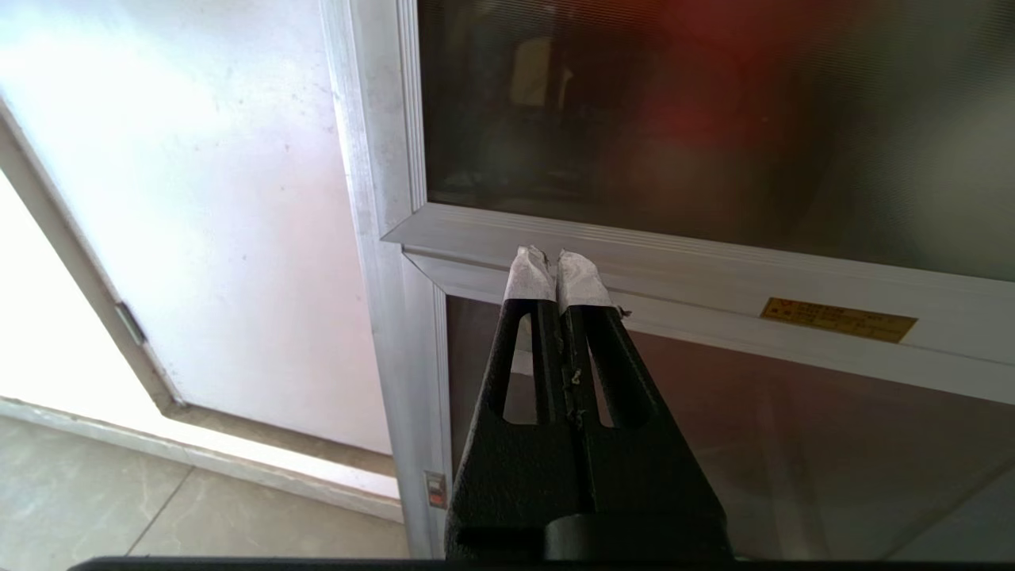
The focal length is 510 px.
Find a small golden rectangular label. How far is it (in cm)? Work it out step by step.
Position in the image: (839, 318)
Edge pixels: (764, 310), (909, 331)
Size in pixels = sqrt((909 - 764)^2 + (331 - 310)^2) = 147 px
Actual size: about 8.7 cm
Depth = focal length * actual size / size in pixels = 510 * 8.7 / 147 = 30.2 cm
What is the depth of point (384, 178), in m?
0.33
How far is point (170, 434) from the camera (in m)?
1.12
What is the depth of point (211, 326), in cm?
87.4
